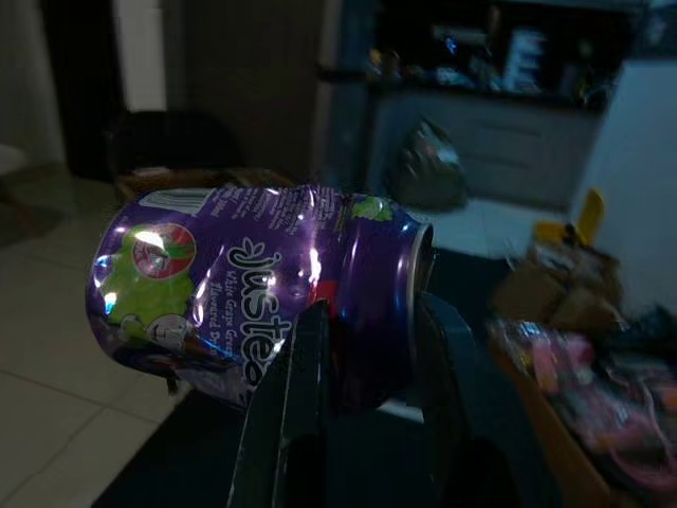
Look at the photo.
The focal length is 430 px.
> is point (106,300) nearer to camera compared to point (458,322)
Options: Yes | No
No
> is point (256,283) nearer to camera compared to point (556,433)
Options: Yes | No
Yes
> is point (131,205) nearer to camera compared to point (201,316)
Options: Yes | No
No
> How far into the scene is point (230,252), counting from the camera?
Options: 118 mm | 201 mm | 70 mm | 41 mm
118 mm
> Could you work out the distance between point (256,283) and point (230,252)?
13 mm
